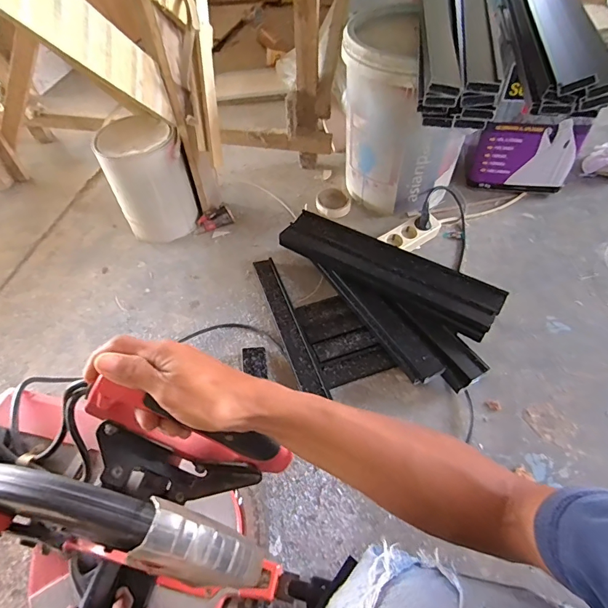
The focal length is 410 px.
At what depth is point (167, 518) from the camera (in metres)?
0.305

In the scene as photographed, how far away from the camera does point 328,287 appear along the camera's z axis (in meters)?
0.870

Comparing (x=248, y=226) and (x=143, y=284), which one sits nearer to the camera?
(x=143, y=284)

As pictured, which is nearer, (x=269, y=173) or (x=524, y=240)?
(x=524, y=240)

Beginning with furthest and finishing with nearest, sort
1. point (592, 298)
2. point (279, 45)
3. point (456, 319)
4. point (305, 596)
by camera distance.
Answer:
1. point (279, 45)
2. point (592, 298)
3. point (456, 319)
4. point (305, 596)

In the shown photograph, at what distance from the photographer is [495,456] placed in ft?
2.168

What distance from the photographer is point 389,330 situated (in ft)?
2.483

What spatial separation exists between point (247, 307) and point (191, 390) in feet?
1.837

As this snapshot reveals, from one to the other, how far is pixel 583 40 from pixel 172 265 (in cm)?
86.0

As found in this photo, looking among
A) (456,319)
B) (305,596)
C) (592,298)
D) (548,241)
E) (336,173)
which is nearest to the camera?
(305,596)

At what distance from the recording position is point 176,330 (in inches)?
32.74

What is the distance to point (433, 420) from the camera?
0.697 m

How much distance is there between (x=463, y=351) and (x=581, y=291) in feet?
1.113

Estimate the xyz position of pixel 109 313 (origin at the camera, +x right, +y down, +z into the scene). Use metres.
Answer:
(-0.407, 0.020, 0.860)

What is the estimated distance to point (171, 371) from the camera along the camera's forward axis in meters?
0.319

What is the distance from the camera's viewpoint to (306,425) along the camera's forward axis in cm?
33.6

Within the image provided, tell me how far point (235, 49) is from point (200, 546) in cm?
176.3

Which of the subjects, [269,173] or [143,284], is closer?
[143,284]

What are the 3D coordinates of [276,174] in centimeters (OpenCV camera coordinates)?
(-7.5, -35.4, 112.0)

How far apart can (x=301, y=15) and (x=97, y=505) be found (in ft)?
3.084

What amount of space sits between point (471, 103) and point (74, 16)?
55.5 centimetres

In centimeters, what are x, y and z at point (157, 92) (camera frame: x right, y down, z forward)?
(-27.1, -39.2, 76.0)

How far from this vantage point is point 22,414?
0.467m
